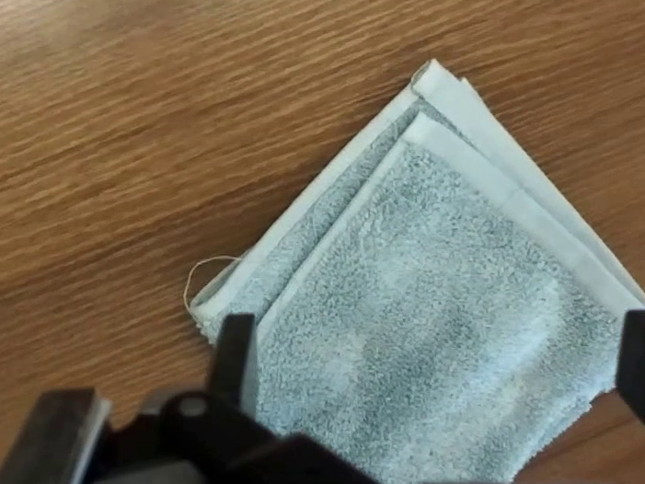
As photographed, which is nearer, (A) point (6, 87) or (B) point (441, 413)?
(A) point (6, 87)

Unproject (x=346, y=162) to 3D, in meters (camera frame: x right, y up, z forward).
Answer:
(0.011, 0.036, 0.304)

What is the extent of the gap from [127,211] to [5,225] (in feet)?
0.164

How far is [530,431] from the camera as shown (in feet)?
1.125

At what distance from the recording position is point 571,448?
37.1cm

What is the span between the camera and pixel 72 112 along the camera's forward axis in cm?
28.1

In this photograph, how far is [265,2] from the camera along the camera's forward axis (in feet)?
0.936

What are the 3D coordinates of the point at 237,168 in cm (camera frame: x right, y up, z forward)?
(-3.7, 3.2, 29.6)

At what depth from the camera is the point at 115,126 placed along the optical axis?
0.931 ft

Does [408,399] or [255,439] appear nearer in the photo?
[255,439]

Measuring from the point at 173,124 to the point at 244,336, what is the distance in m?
0.167

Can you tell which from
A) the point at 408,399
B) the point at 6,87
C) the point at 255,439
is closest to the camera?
the point at 255,439

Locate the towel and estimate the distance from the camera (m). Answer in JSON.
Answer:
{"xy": [431, 278], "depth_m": 0.321}

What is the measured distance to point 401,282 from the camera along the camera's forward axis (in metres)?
0.319

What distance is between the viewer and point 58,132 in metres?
0.281

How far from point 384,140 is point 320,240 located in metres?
0.054

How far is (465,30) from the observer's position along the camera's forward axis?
0.306 meters

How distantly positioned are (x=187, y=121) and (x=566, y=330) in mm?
207
